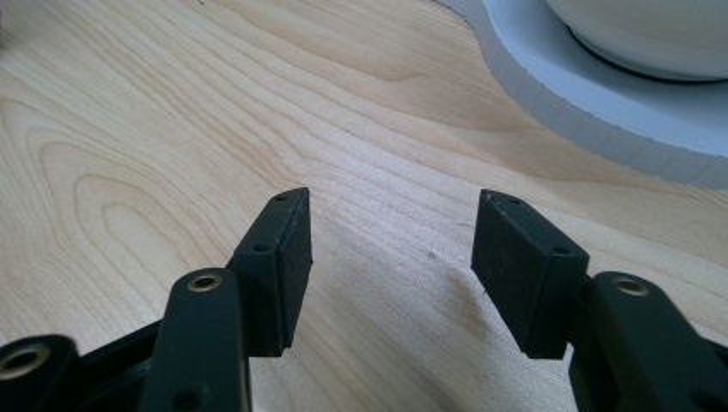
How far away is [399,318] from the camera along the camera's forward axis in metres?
0.111

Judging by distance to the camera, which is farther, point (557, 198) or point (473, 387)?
point (557, 198)

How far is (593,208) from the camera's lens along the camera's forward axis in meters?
0.126

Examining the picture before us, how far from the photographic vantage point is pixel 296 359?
0.352 ft

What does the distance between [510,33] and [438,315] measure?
0.121 m

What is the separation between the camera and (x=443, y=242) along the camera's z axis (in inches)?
4.84

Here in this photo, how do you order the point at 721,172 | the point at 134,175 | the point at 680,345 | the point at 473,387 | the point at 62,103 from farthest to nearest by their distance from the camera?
the point at 62,103
the point at 134,175
the point at 721,172
the point at 473,387
the point at 680,345

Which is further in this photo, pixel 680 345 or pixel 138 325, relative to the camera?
pixel 138 325

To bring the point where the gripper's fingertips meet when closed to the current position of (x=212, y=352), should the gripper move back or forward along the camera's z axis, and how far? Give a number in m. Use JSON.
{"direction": "back", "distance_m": 0.061}

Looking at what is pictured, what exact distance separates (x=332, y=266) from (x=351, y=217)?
1.9cm

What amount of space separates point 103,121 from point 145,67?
36 millimetres

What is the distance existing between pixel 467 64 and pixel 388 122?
0.050 metres

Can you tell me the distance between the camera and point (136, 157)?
152 mm

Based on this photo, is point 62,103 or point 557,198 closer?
point 557,198

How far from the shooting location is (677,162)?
0.406 feet

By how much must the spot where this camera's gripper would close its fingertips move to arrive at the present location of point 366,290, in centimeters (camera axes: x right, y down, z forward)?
(-0.8, 2.0, 0.4)

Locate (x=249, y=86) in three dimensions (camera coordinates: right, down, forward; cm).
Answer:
(-5.2, -5.4, 16.9)

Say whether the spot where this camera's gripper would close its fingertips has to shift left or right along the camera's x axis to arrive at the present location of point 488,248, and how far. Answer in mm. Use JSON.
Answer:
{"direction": "right", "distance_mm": 22}

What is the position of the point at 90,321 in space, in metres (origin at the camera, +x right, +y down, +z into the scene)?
(-0.086, 0.037, 0.117)

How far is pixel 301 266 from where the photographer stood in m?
0.088

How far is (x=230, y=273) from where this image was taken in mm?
69

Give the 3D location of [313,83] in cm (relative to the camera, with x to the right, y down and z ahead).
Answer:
(-2.2, -5.5, 16.7)

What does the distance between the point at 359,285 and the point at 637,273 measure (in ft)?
0.280

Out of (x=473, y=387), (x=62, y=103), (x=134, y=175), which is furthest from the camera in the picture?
(x=62, y=103)

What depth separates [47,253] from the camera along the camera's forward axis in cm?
13.1

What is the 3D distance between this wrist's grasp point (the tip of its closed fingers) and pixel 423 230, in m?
0.018
